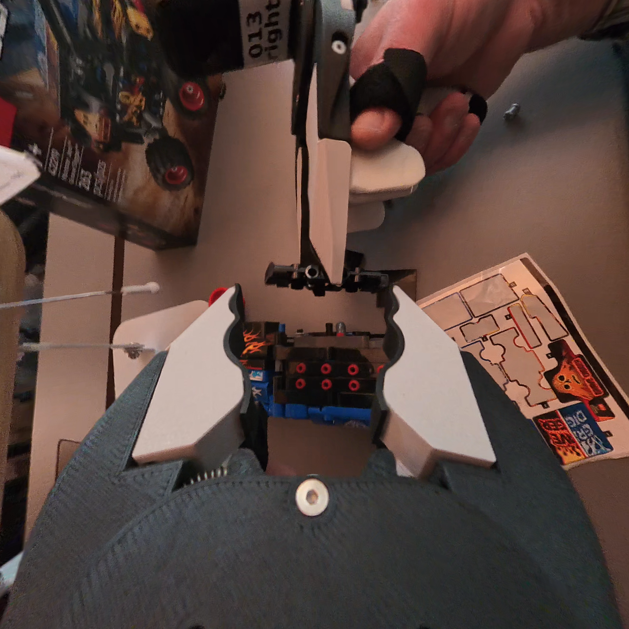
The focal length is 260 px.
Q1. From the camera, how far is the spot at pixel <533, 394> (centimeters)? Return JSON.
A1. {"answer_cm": 18.8}

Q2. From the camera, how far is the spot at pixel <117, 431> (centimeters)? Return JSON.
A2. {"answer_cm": 6.4}

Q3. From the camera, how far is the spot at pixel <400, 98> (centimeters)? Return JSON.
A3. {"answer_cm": 11.7}

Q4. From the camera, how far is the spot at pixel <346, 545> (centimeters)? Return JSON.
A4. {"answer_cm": 4.3}

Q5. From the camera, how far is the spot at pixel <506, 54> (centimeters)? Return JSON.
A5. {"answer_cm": 14.9}

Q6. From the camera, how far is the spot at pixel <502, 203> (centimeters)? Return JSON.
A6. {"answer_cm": 20.5}

